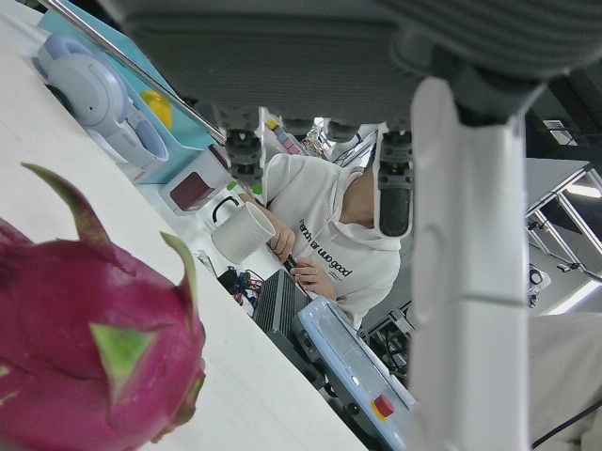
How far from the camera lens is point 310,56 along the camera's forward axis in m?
0.081

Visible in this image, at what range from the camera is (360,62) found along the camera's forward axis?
8.1 centimetres

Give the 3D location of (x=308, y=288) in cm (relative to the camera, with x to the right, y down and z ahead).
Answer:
(1.3, 16.1, 107.7)

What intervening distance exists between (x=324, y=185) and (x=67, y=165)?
2.995 ft

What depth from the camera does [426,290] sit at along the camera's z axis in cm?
7.1

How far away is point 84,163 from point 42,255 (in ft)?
0.934

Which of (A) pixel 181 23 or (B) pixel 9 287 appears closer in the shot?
(A) pixel 181 23

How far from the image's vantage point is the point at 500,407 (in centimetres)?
6.3

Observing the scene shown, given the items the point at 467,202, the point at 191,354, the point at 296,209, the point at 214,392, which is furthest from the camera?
the point at 296,209

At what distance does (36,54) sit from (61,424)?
1.829 ft

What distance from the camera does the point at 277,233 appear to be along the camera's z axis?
42.50 inches

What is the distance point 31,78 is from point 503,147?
54.5cm

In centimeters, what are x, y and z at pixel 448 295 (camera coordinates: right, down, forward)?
(2.3, 1.1, 6.8)

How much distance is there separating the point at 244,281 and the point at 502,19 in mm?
700

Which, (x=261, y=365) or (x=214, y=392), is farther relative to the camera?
(x=261, y=365)

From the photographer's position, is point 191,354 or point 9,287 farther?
point 191,354

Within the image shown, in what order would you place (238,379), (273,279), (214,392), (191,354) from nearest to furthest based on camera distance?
1. (191,354)
2. (214,392)
3. (238,379)
4. (273,279)

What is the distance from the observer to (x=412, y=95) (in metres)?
0.090

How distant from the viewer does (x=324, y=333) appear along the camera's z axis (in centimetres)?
65.6

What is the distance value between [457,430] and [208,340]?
0.371 meters

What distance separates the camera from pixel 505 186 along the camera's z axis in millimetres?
68

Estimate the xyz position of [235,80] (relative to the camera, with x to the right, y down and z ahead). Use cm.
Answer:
(-1.4, -3.0, 9.0)

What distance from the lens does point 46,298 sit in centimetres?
17.5
